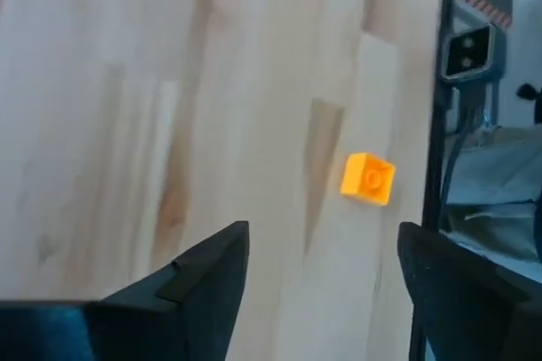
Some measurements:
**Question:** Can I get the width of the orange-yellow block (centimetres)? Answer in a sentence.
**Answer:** The width of the orange-yellow block is 3.7 centimetres.

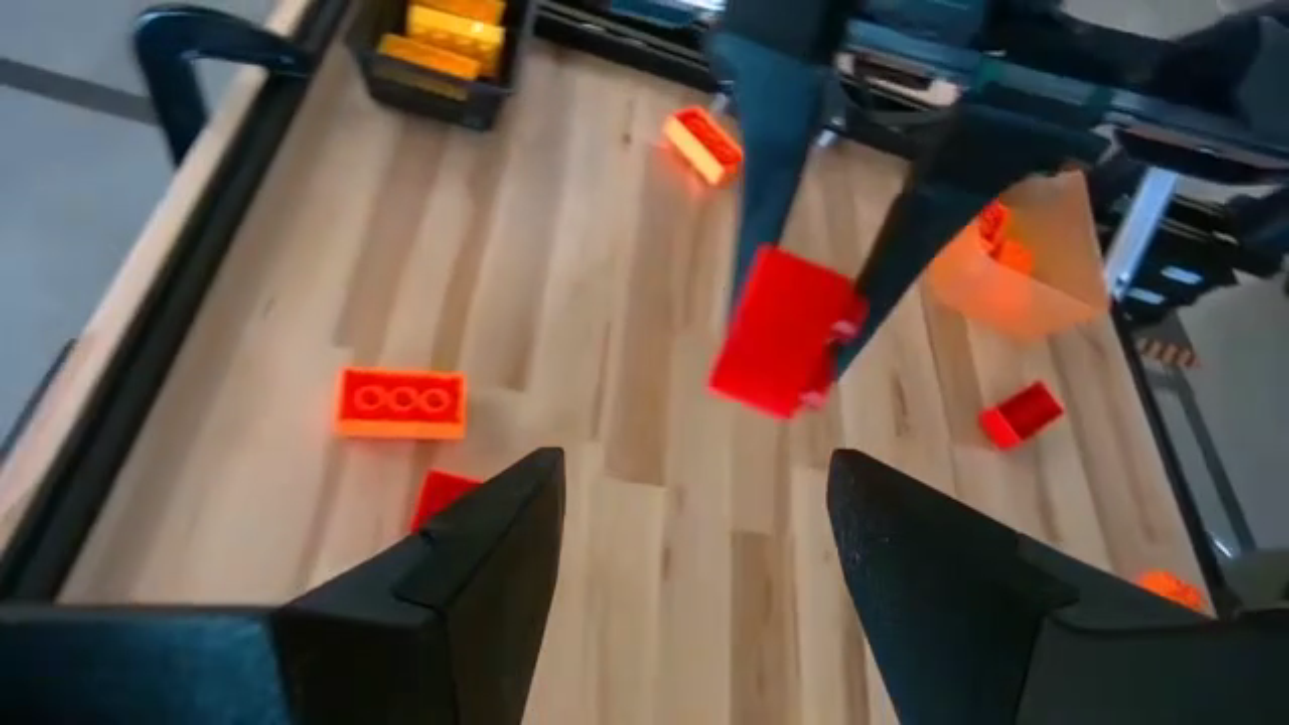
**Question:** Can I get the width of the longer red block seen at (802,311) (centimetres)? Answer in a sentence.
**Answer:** The width of the longer red block seen at (802,311) is 2.1 centimetres.

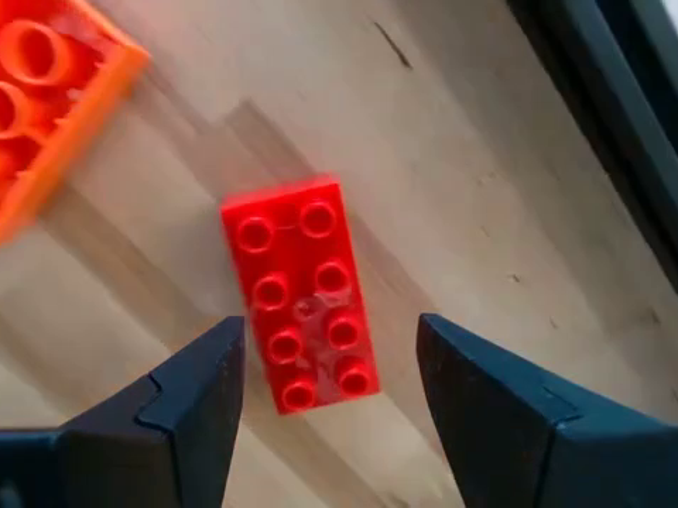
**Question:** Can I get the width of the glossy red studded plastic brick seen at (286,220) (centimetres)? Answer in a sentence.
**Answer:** The width of the glossy red studded plastic brick seen at (286,220) is 3.0 centimetres.

